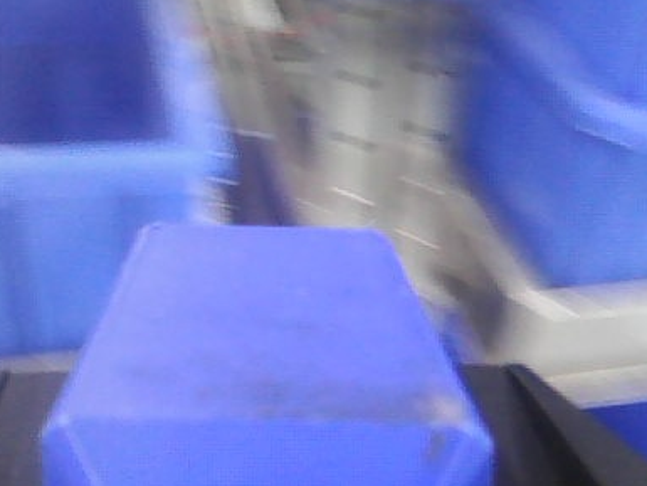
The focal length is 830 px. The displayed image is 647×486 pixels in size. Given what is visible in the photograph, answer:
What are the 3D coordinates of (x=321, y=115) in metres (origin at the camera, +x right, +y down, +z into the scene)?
(-0.001, -0.099, 0.641)

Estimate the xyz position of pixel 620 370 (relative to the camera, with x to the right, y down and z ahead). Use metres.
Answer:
(0.219, 0.094, 0.647)

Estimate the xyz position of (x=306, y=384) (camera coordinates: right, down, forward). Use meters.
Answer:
(-0.002, 0.014, 0.082)

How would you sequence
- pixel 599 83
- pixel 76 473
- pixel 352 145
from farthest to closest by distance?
pixel 352 145
pixel 599 83
pixel 76 473

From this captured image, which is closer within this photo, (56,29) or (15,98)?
(15,98)

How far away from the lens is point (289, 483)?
73 millimetres

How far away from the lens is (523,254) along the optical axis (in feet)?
2.070

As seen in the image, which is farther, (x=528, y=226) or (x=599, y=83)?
(x=528, y=226)

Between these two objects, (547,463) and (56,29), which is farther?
(56,29)

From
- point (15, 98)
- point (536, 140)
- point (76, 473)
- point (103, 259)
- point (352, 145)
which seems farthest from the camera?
point (15, 98)

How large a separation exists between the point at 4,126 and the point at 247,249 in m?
0.694

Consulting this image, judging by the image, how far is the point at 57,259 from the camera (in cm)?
47.2

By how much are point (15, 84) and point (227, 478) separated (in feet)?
2.598

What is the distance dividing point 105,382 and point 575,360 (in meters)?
0.590

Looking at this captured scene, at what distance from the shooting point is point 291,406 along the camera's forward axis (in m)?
0.078

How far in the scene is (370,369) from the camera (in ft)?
0.279

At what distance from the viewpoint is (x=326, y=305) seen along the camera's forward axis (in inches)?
3.82

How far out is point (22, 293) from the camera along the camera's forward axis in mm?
486

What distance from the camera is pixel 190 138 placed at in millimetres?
455

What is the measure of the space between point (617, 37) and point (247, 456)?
496 millimetres

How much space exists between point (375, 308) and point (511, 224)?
1.851 feet

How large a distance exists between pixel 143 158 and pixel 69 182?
0.042 metres

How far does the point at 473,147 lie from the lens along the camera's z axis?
68.5cm
